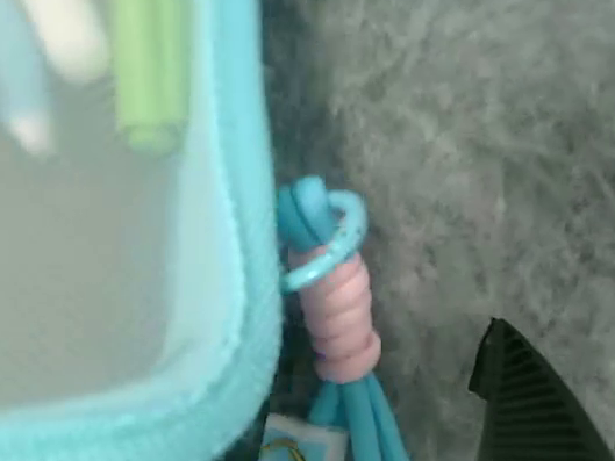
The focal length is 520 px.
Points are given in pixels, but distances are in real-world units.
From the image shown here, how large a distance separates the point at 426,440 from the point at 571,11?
0.12 m

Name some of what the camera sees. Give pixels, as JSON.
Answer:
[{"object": "blue pull cord", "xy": [323, 237]}]

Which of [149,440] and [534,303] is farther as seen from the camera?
[534,303]

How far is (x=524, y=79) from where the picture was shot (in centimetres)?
14.4

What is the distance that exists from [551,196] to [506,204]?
1.3 cm

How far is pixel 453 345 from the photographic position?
0.13 m

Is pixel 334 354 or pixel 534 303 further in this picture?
pixel 534 303

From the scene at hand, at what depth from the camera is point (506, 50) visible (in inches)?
5.73

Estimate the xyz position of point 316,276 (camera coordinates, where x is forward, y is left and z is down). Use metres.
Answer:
(0.105, -0.002, 0.009)

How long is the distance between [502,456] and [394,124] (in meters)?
0.09

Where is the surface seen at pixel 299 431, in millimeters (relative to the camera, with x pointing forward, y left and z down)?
(122, 2, 47)

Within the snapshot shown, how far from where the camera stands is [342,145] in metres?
0.14

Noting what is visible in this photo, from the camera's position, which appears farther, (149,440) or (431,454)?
(431,454)

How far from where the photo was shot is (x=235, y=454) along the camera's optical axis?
0.09m

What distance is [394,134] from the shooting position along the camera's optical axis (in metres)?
0.14

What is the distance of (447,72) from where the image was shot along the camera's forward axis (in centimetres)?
14.4

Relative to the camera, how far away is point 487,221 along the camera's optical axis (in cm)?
13.7
